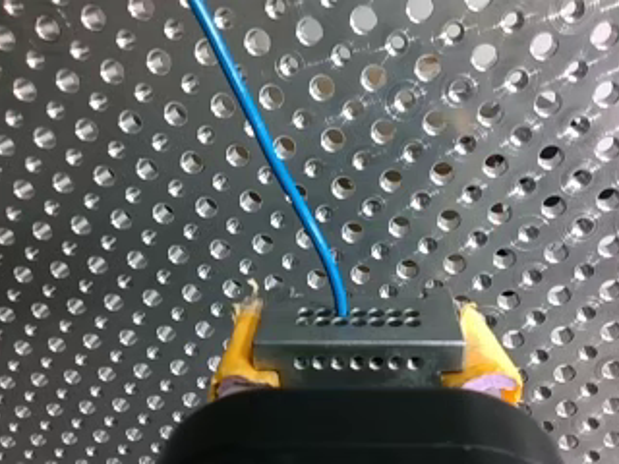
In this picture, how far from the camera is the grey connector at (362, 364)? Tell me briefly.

The distance between the lens and the grey connector at (362, 364) is 113mm.

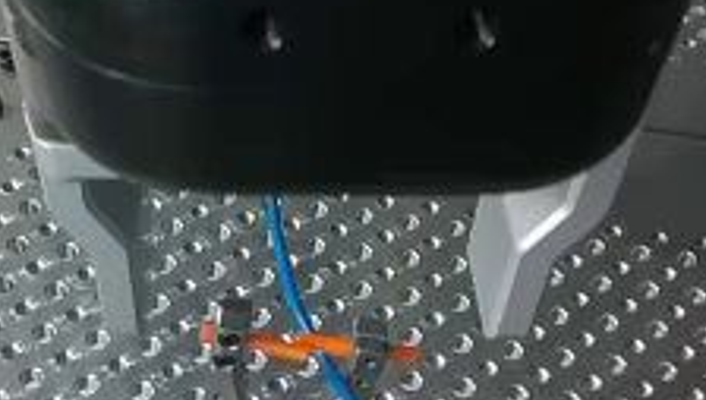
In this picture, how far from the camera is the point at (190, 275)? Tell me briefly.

The distance between the lens and the point at (190, 275) is 377mm.

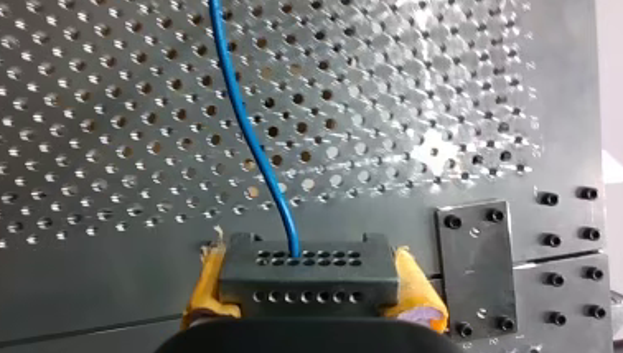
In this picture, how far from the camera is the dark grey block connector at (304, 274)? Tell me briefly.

The distance between the lens and the dark grey block connector at (304, 274) is 110mm.

